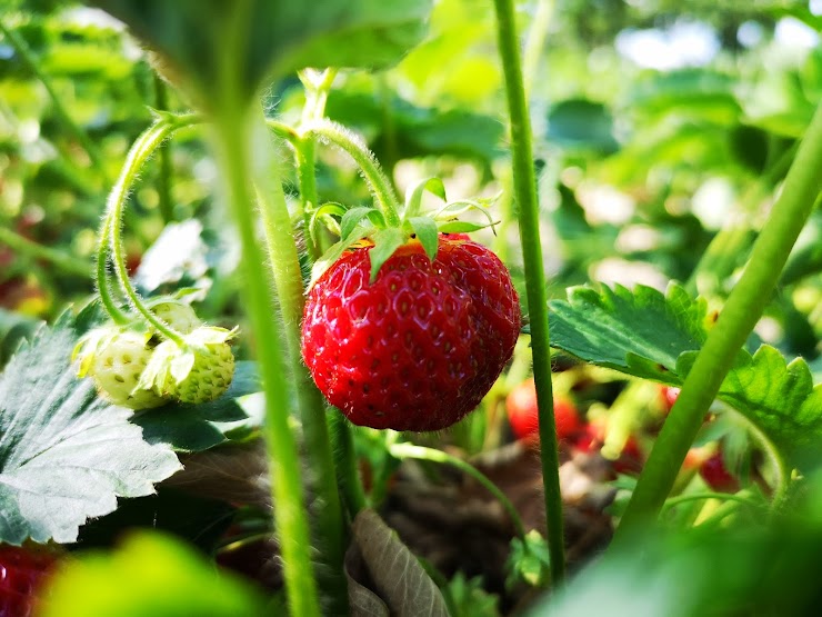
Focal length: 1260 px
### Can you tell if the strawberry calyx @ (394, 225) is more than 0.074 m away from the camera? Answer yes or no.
yes

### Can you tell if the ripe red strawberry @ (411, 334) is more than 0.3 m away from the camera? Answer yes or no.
no

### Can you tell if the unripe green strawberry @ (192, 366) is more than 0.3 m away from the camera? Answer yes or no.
no

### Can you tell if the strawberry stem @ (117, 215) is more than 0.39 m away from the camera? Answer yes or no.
no

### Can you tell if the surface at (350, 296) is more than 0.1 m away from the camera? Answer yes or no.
yes

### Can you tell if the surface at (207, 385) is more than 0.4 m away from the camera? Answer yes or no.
no

